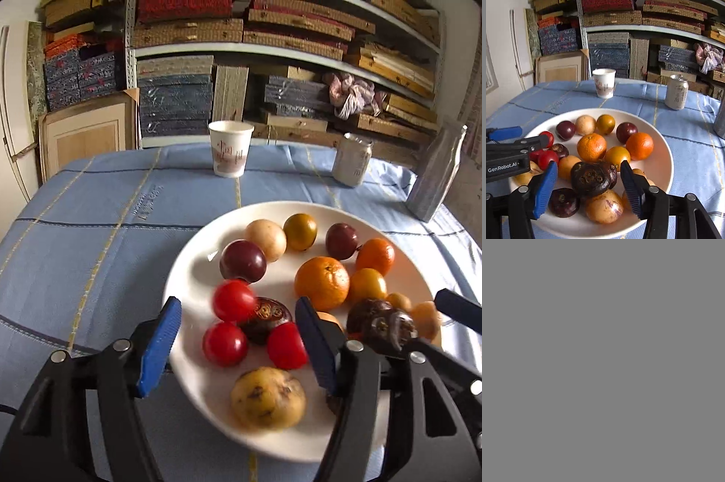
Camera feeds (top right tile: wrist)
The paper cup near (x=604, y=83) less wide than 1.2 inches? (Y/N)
N
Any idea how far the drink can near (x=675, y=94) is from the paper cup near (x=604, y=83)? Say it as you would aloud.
Eight inches
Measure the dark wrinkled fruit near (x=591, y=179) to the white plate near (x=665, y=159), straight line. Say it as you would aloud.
Five inches
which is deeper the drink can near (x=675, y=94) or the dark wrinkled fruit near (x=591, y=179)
The drink can
